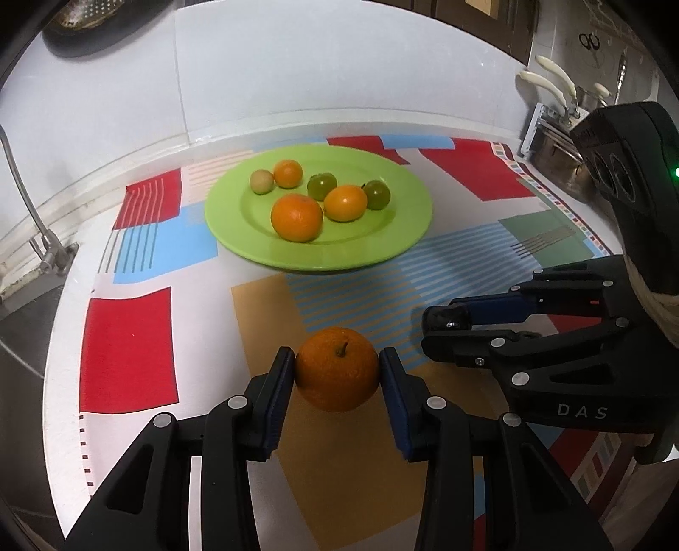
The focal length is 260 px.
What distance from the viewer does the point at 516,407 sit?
0.069 m

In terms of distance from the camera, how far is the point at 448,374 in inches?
5.77

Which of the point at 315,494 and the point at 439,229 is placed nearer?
the point at 315,494

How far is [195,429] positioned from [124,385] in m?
0.110

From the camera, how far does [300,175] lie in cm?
25.1

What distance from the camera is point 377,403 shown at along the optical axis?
5.33 inches

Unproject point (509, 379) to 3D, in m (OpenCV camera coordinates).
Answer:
(0.064, 0.034, 0.077)

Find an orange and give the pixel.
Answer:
(336, 367)

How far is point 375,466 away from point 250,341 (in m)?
0.105

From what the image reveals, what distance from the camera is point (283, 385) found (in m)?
0.095

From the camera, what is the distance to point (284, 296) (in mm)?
178

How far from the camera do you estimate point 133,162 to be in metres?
0.241

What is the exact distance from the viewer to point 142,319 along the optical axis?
0.506 feet

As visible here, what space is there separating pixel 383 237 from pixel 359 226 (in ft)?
0.099

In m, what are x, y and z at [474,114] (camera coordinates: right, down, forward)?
(0.278, -0.349, 0.385)

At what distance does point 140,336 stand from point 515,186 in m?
0.529

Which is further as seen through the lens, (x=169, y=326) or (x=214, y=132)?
(x=214, y=132)

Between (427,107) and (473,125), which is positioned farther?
(473,125)
